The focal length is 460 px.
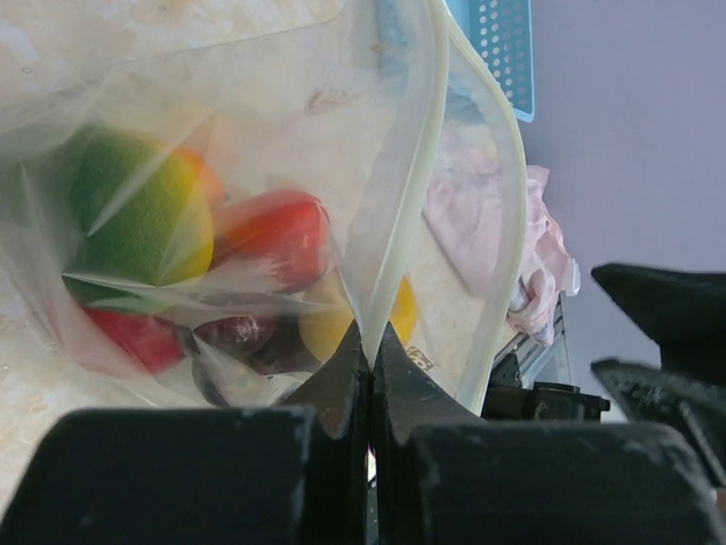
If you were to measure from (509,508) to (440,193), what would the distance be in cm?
50.9

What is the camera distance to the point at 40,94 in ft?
0.847

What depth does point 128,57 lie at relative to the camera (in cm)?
29.3

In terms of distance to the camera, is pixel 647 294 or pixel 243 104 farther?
pixel 243 104

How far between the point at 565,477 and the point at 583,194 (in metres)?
0.810

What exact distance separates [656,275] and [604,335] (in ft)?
2.200

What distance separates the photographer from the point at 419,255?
0.523 meters

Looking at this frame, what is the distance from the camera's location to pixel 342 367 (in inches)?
4.02

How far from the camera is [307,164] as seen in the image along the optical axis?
1.313ft

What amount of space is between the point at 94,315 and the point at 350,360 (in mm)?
228

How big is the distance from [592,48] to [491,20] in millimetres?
198

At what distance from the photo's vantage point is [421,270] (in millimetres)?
523

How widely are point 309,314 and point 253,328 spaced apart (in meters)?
0.032

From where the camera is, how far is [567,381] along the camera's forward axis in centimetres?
85.6

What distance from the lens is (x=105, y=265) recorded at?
25.2 cm

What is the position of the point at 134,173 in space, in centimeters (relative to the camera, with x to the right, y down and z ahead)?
(-12.5, -5.4, 24.8)

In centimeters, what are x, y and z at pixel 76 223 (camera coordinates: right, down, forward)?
(-16.6, -2.8, 26.3)

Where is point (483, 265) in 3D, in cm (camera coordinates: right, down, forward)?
(14.7, -0.8, 55.2)

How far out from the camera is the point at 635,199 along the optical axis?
2.289ft

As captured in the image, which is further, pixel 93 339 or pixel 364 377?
pixel 93 339

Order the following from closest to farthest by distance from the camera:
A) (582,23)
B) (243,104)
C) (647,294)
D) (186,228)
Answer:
1. (647,294)
2. (186,228)
3. (243,104)
4. (582,23)

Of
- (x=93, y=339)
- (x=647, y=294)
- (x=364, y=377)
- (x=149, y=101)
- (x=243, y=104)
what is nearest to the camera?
(x=364, y=377)

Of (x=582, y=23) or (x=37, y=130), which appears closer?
(x=37, y=130)
